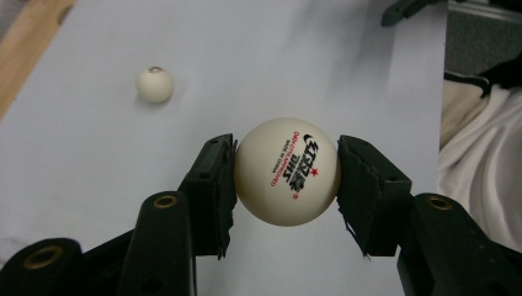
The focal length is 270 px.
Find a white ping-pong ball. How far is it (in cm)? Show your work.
Location: (154, 83)
Edge pixels: (136, 85), (172, 85)
Span in the image = 172 - 136 = 36 px
Physical span ≈ 3.9 cm
Depth = focal length × physical span / span in the image = 270 × 3.9 / 36 = 29.2 cm
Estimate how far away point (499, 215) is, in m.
0.28
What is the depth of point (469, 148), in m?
0.33
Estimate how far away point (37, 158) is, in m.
0.30
